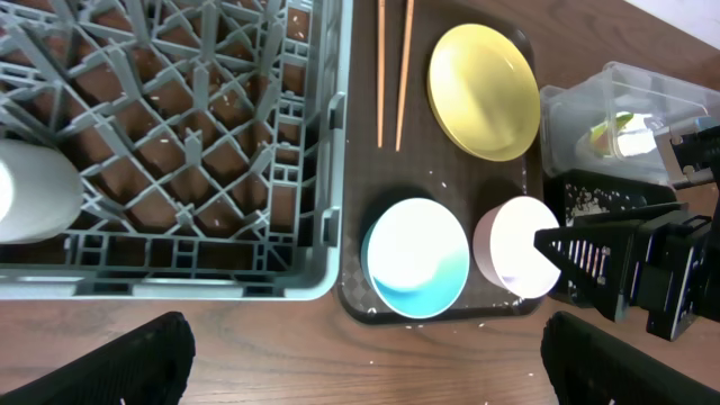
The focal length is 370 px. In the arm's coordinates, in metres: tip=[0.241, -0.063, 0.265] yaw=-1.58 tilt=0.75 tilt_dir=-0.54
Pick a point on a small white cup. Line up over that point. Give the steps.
Small white cup: pixel (41, 183)
Where the gripper would land: (251, 288)
Error right in the picture ≈ -0.132 m
Error up in the picture ≈ 0.066 m
Picture right, in the arm's axes = (cos(yaw), sin(yaw)) = (cos(-1.58), sin(-1.58)) = (-0.009, -1.000)
Picture up, in the arm's axes = (-sin(yaw), cos(yaw)) = (1.000, -0.009)
Move = error right × picture right + error up × picture up = -0.132 × (-0.009, -1.000) + 0.066 × (1.000, -0.009) = (0.067, 0.131) m
Goal = tip + move = (0.241, -0.063) + (0.067, 0.131) = (0.308, 0.068) m
Distance to move = √(0.067² + 0.131²) = 0.147 m
Lined up to begin with (within 0.02 m)? 0.147 ≥ 0.02, so no
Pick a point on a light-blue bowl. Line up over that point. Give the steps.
Light-blue bowl: pixel (416, 235)
Where the gripper would land: (251, 288)
Error right in the picture ≈ 0.187 m
Error up in the picture ≈ 0.052 m
Picture right, in the arm's axes = (cos(yaw), sin(yaw)) = (cos(-1.58), sin(-1.58)) = (-0.009, -1.000)
Picture up, in the arm's axes = (-sin(yaw), cos(yaw)) = (1.000, -0.009)
Move = error right × picture right + error up × picture up = 0.187 × (-0.009, -1.000) + 0.052 × (1.000, -0.009) = (0.050, -0.187) m
Goal = tip + move = (0.241, -0.063) + (0.050, -0.187) = (0.291, -0.250) m
Distance to move = √(0.050² + (-0.187)²) = 0.194 m
Lined up to begin with (within 0.02 m)? 0.194 ≥ 0.02, so no
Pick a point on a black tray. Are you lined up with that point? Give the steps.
Black tray: pixel (433, 172)
Where the gripper would land: (251, 288)
Error right in the picture ≈ 0.219 m
Error up in the picture ≈ 0.130 m
Picture right, in the arm's axes = (cos(yaw), sin(yaw)) = (cos(-1.58), sin(-1.58)) = (-0.009, -1.000)
Picture up, in the arm's axes = (-sin(yaw), cos(yaw)) = (1.000, -0.009)
Move = error right × picture right + error up × picture up = 0.219 × (-0.009, -1.000) + 0.130 × (1.000, -0.009) = (0.128, -0.220) m
Goal = tip + move = (0.241, -0.063) + (0.128, -0.220) = (0.369, -0.283) m
Distance to move = √(0.128² + (-0.220)²) = 0.255 m
Lined up (within 0.02 m)? 0.255 ≥ 0.02, so no
